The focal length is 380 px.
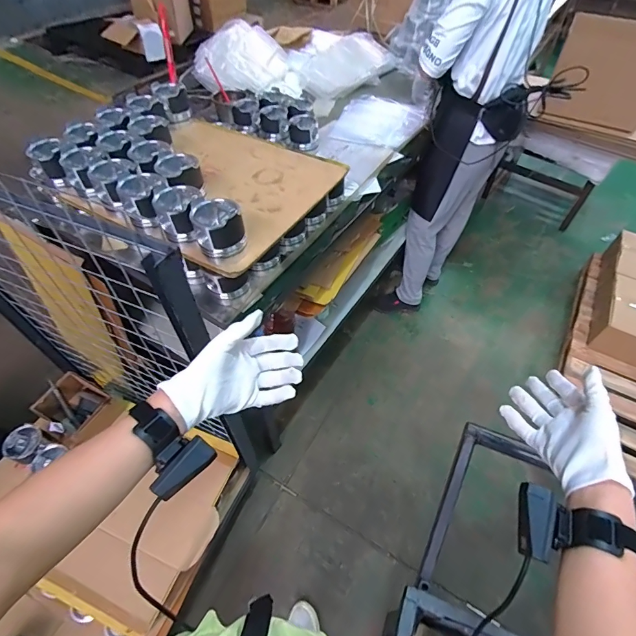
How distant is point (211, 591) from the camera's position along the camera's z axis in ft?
3.891

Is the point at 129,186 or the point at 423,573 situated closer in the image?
the point at 423,573

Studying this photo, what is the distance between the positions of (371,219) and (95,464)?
1217 mm

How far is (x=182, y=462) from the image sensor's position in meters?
0.411

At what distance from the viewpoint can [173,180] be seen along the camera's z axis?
2.818ft

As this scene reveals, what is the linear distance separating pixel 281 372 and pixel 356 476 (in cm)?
107.1

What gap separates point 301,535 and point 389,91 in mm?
1941

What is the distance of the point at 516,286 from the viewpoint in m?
2.015

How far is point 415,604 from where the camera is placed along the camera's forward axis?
64.9 cm

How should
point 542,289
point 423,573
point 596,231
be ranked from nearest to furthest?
point 423,573
point 542,289
point 596,231

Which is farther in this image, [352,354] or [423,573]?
[352,354]

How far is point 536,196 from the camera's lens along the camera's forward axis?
235.4 cm

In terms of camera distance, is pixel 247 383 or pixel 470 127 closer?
pixel 247 383

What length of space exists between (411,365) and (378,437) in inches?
14.89

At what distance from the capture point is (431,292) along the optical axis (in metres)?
1.960

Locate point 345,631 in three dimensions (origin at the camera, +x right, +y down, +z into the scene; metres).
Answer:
(0.080, 0.912, 1.088)

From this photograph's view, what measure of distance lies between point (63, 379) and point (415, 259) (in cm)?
138.8

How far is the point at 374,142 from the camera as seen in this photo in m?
1.327

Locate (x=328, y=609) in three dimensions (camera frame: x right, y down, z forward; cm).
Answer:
(3.5, 88.3, 113.5)

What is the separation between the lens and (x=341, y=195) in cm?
110.2

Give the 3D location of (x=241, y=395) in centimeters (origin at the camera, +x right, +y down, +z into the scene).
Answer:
(-9.8, 10.0, 48.9)

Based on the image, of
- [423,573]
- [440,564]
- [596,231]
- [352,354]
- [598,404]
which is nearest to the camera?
[598,404]

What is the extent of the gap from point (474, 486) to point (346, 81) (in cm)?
158.1
